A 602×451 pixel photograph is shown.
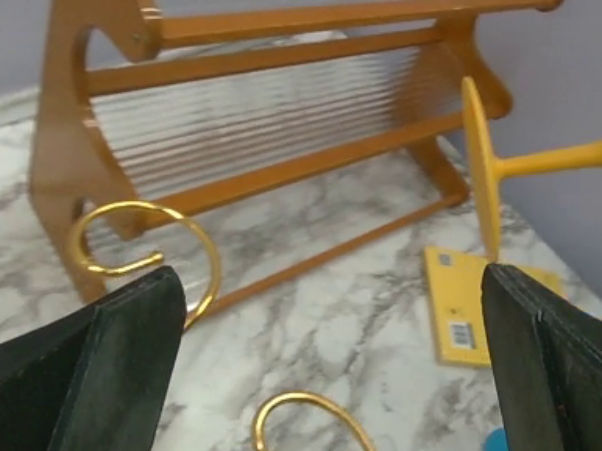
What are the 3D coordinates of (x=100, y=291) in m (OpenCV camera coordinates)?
(-0.166, 0.054, 0.531)

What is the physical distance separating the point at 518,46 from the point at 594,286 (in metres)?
0.378

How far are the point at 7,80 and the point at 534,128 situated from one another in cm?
66.6

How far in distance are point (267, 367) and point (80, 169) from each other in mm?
253

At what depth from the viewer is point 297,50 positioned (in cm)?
60.8

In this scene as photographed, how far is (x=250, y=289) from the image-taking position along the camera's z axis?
59.8 centimetres

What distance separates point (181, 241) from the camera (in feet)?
2.071

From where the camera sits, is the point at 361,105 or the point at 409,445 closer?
the point at 409,445

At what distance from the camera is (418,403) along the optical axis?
635 millimetres

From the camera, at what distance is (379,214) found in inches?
30.01

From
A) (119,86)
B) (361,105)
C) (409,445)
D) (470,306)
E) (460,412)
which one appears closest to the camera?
(119,86)

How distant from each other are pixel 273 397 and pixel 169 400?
0.306 ft

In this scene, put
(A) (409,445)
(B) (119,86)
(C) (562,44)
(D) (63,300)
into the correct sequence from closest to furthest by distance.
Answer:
1. (B) (119,86)
2. (D) (63,300)
3. (A) (409,445)
4. (C) (562,44)

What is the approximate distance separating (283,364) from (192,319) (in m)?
0.100

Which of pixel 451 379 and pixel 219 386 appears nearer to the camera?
pixel 219 386

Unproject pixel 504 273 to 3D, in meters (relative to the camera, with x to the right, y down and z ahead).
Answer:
(0.045, 0.011, 0.131)

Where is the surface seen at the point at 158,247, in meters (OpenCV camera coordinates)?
(-0.139, 0.021, 0.618)

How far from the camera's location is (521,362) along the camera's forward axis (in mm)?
113

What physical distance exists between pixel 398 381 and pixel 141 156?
0.361 m

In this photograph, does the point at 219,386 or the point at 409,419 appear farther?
the point at 409,419

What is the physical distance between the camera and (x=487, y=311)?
142 mm

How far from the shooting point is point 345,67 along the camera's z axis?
0.897 meters

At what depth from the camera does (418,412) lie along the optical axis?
629mm
